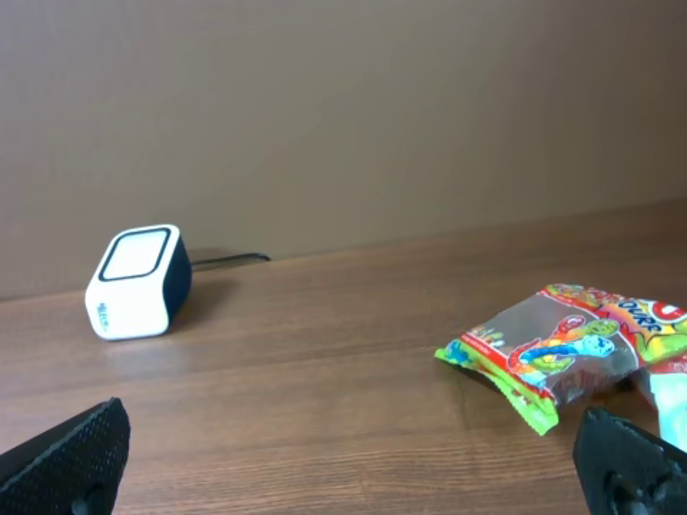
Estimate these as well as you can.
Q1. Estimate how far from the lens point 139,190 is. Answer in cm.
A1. The camera is 61.0 cm from point 139,190.

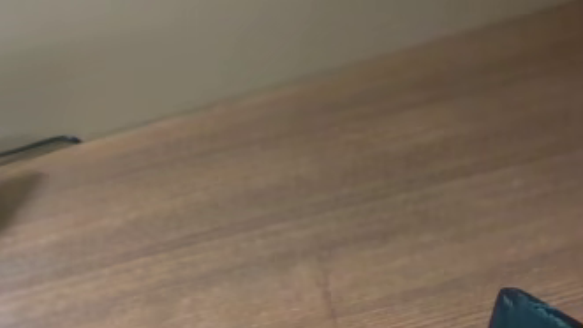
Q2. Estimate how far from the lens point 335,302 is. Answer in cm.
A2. The camera is 35.4 cm from point 335,302.

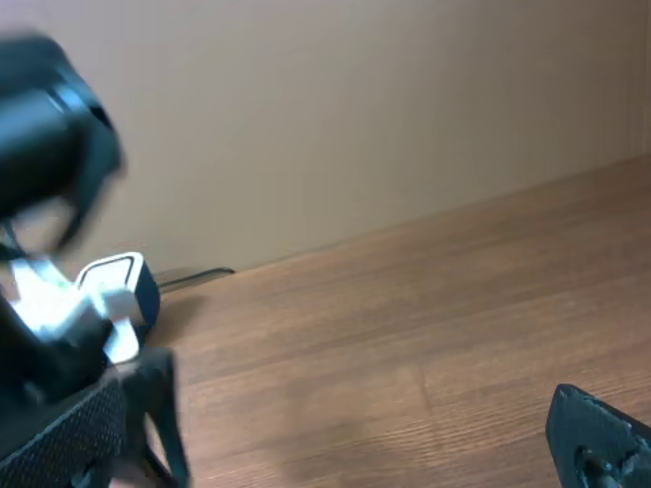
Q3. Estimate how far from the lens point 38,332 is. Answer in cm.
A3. The camera is 19.0 cm from point 38,332.

